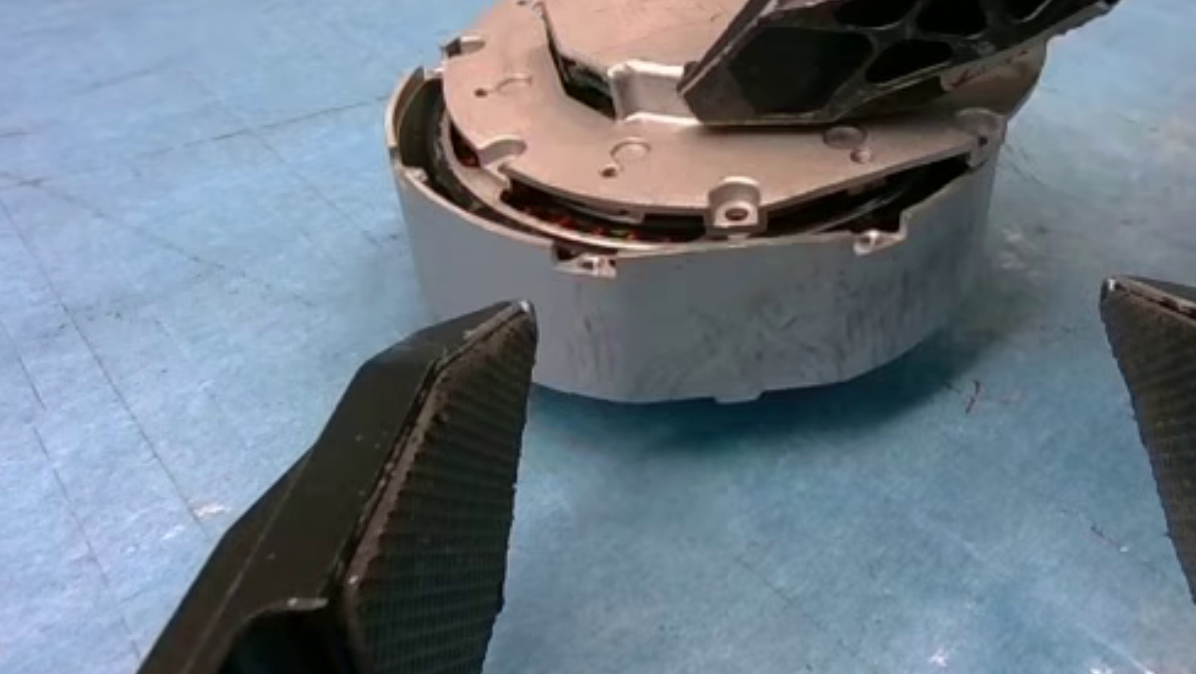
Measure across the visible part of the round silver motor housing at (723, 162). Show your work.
Real size ≈ 8.3 cm
Opposite edges: (408, 224), (1019, 105)
Size in pixels = √((1019 − 408)² + (224 − 105)²) = 622 px
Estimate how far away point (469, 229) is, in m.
0.12
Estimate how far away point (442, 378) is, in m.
0.08
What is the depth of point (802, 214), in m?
0.12
